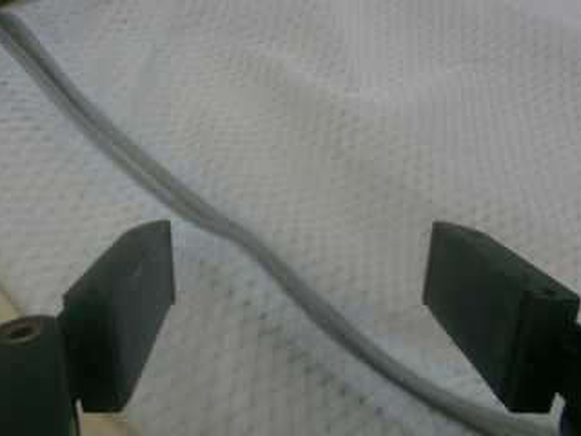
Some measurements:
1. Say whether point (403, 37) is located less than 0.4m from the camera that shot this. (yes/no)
Yes.
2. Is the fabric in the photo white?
Yes, the fabric is white.
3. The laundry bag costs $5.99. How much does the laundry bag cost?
The laundry bag costs $5.99.
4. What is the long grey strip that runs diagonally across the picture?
A zipper
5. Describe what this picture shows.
Two dark gripper fingers are held over a white mesh fabric with a grey zipper running diagonally across it.
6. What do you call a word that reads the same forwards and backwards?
A word that reads the same forwards and backwards is called a palindrome.
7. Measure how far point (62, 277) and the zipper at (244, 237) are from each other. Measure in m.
0.072m or so.
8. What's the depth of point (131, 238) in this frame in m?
Close to 0.086m.
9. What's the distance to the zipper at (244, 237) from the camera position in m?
It's roughly 0.160m from the lens.
